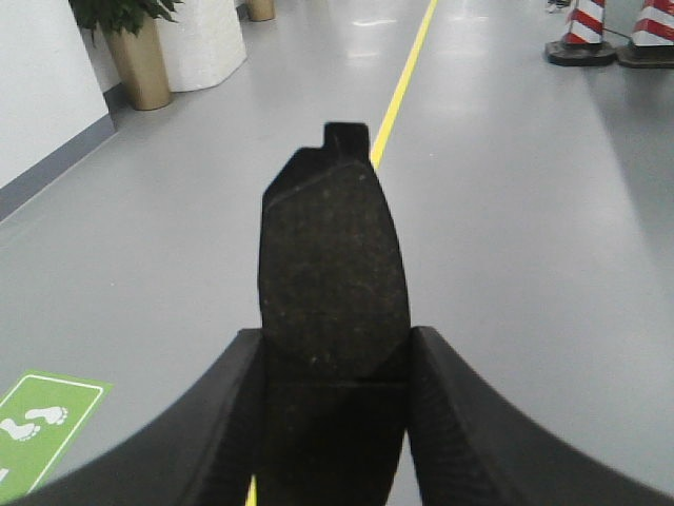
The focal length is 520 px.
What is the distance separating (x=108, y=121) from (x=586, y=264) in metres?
2.44

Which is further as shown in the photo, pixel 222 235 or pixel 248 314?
pixel 222 235

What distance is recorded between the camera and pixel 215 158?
8.317 feet

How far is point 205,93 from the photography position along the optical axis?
3322 mm

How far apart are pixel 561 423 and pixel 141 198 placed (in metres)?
1.83

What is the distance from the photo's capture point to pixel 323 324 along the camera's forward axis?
0.398 ft

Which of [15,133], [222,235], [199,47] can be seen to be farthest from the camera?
[199,47]

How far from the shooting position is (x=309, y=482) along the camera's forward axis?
0.402ft

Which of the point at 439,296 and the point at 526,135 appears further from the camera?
the point at 526,135

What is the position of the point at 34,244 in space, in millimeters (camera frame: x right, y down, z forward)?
(-1188, 29, 2066)

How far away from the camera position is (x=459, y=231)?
1.88 m

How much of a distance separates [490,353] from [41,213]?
1940 millimetres

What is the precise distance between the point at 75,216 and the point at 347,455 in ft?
7.76

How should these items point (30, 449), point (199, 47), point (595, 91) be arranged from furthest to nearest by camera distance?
point (199, 47) > point (595, 91) > point (30, 449)

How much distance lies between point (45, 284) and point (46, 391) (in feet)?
1.72

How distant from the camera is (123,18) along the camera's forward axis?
106.27 inches

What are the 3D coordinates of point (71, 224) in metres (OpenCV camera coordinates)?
(-1.093, -0.052, 2.164)

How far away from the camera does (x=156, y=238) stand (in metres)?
2.01

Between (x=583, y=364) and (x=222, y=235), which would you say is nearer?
(x=583, y=364)

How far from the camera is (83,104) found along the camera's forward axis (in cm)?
262.6

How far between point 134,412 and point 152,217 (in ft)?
3.19

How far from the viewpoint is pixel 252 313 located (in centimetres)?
160.6

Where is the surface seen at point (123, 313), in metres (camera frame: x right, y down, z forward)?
(-0.677, 0.246, 1.670)
